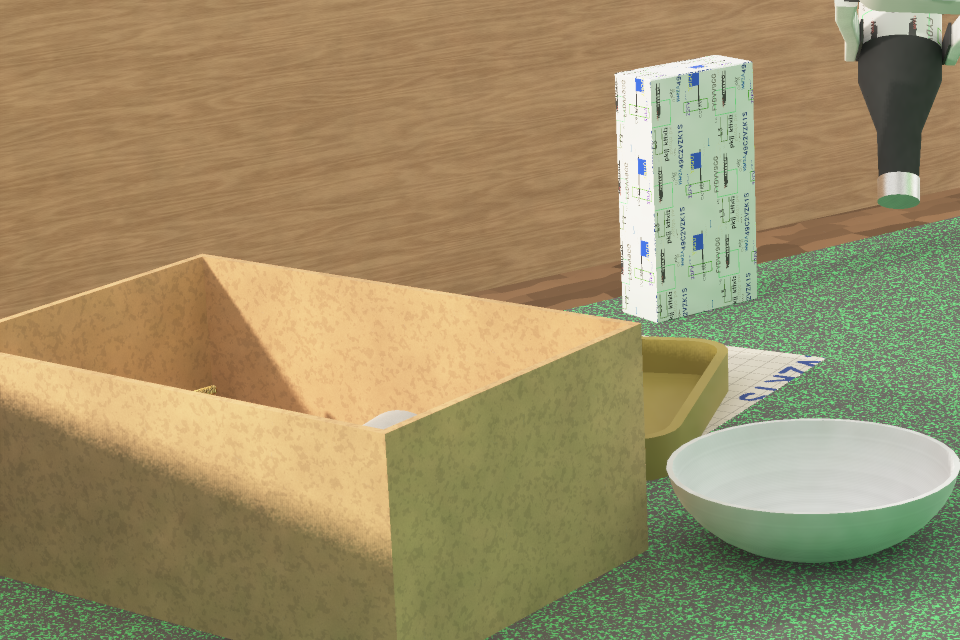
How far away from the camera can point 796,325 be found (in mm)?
1727

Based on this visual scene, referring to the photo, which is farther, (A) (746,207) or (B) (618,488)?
(A) (746,207)

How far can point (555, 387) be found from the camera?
4.137 ft

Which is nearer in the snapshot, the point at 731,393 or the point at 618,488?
the point at 618,488

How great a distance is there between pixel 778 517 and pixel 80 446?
341 mm

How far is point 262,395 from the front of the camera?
1484mm

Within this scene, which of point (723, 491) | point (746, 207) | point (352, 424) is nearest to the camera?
point (352, 424)

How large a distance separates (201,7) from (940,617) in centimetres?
339.1

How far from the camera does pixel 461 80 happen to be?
4.812 metres

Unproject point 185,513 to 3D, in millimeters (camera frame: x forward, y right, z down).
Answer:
(1255, -140, 92)

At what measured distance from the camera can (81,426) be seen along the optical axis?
128.6 cm

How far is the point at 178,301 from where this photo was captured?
4.840ft

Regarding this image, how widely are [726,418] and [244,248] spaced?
3145 mm

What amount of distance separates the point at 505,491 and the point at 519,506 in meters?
0.015

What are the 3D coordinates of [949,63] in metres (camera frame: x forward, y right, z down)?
(1.904, 0.339, -0.185)

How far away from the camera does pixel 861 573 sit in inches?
51.20

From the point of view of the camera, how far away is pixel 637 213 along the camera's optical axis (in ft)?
5.710
